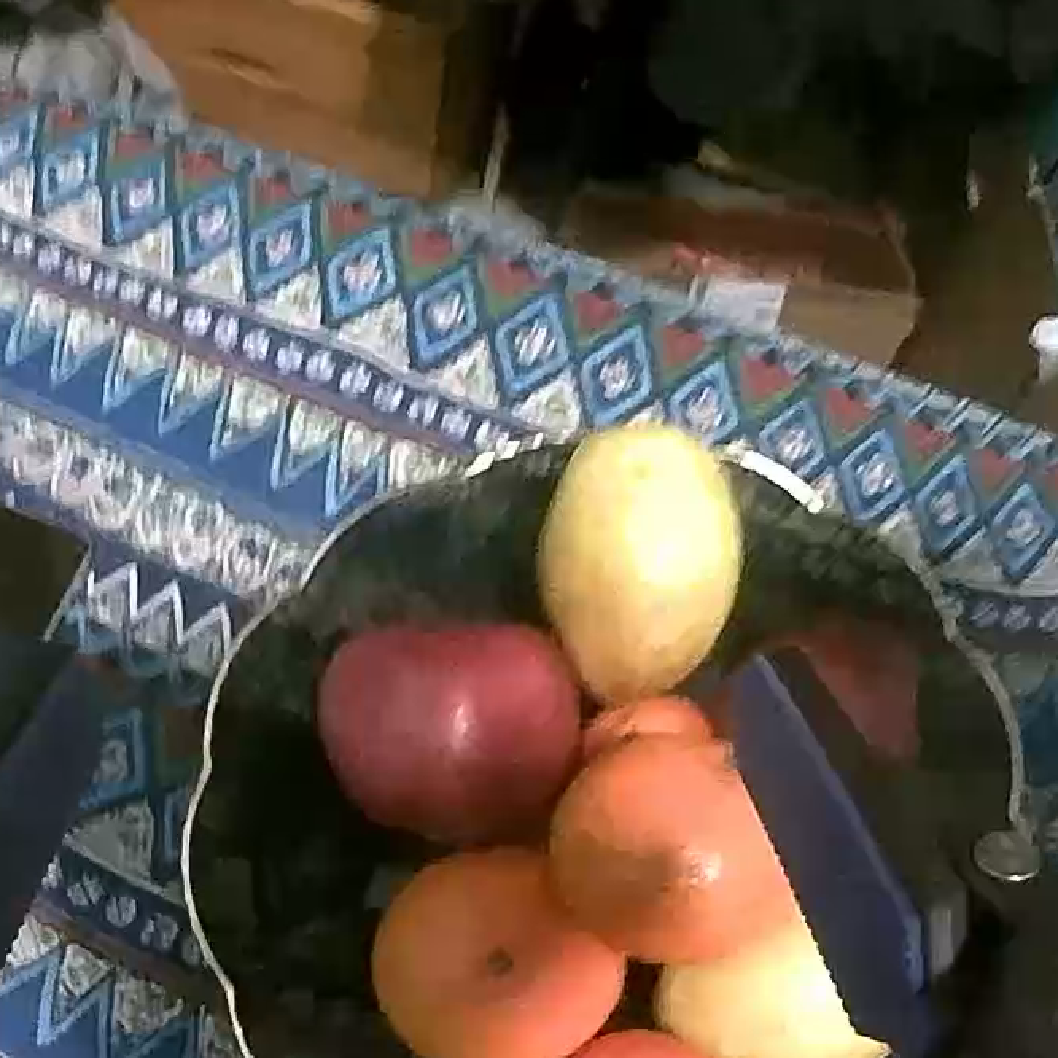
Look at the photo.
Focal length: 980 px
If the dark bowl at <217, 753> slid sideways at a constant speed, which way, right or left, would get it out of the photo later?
right
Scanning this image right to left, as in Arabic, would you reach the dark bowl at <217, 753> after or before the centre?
after
